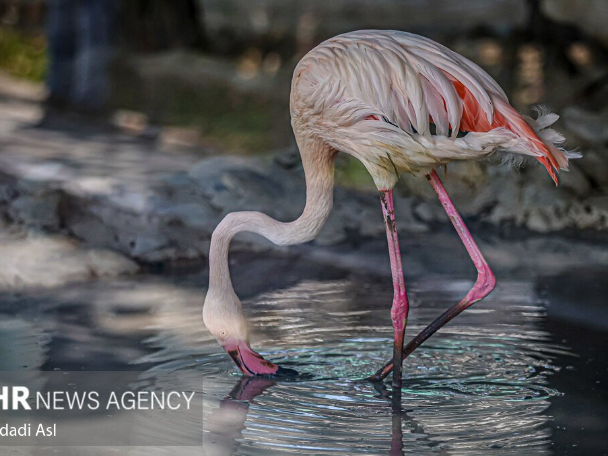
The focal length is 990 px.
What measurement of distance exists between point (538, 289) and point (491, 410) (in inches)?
84.7

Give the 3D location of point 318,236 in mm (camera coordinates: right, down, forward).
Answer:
(112, 66, 7457)

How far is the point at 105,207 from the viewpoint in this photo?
7.73 metres

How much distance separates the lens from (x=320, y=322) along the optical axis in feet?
17.9

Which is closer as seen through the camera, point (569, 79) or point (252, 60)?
point (569, 79)

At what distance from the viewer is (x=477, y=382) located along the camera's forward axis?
14.8ft

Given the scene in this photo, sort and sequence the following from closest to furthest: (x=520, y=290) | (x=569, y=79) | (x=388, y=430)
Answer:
(x=388, y=430) → (x=520, y=290) → (x=569, y=79)

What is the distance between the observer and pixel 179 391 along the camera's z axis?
4.42m

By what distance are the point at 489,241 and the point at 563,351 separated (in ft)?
8.25

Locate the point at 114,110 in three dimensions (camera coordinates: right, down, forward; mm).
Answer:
(-2393, -1490, 12590)

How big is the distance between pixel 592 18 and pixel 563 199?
4084 mm

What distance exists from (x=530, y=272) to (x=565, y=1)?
19.1 feet

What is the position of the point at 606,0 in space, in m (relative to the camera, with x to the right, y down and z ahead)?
(3.44, -2.59, 11.17)

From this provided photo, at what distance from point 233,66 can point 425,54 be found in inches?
390

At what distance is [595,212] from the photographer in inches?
306

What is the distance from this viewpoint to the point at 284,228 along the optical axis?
181 inches

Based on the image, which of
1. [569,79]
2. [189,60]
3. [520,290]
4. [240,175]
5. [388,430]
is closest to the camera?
[388,430]

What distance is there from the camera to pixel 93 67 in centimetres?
1244

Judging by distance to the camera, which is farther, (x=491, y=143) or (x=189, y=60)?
(x=189, y=60)

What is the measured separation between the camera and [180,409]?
423 centimetres

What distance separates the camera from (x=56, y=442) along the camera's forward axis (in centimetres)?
389

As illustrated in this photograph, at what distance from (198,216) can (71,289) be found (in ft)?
5.49
